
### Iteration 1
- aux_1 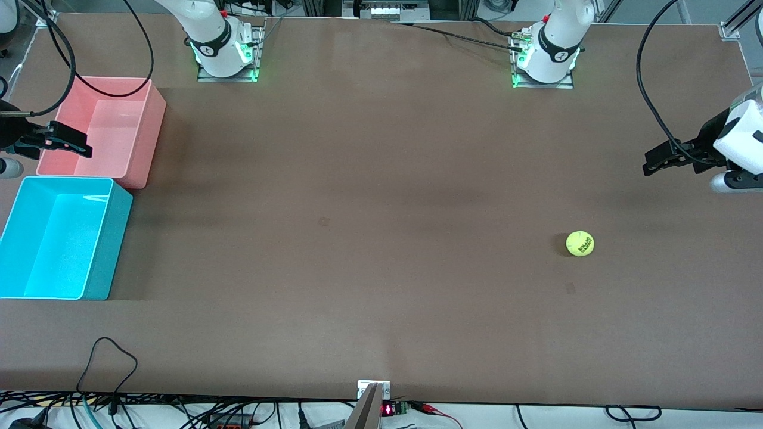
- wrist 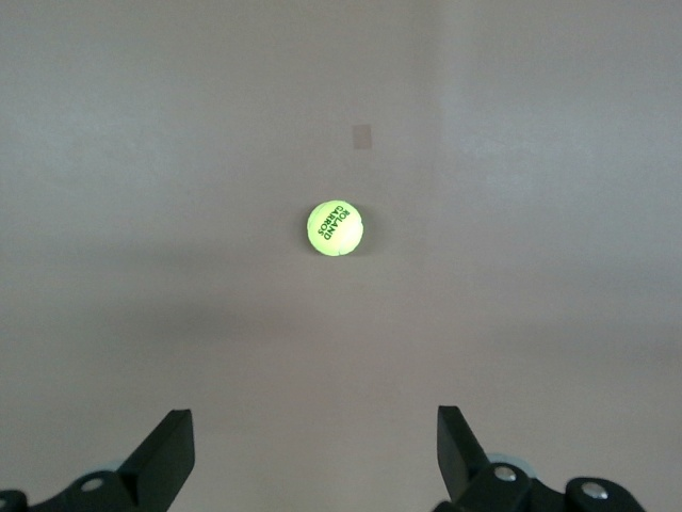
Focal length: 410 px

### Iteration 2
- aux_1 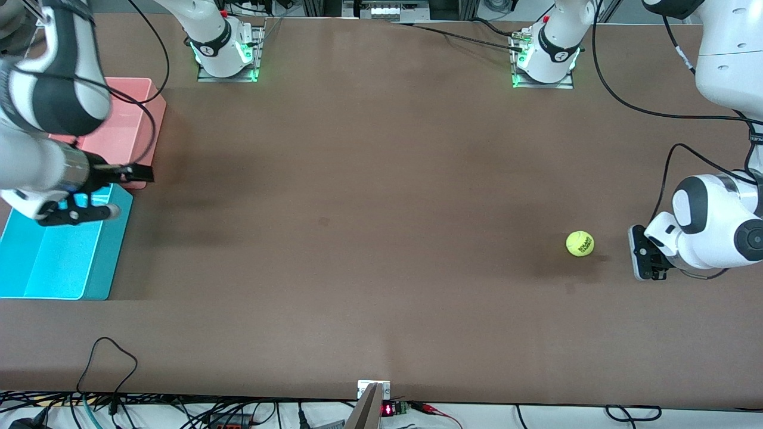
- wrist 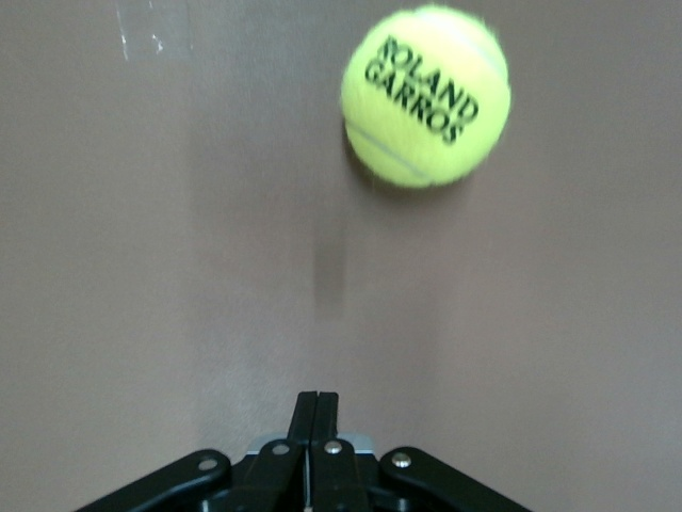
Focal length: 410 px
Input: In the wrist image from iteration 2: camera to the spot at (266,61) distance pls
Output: Approximately 190mm.
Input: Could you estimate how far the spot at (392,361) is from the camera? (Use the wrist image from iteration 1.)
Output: Approximately 571mm.
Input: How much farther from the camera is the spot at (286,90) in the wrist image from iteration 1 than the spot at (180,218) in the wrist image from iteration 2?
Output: 321mm.
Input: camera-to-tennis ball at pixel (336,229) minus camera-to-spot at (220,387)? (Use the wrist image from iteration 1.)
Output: Approximately -94mm.
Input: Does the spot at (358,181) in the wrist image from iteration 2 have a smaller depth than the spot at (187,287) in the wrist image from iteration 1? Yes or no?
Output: Yes.
